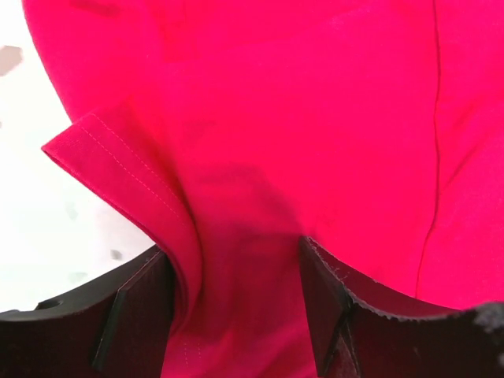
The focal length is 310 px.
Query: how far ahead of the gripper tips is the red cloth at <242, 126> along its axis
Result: ~3.1 cm.
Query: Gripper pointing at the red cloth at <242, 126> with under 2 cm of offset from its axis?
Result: No.
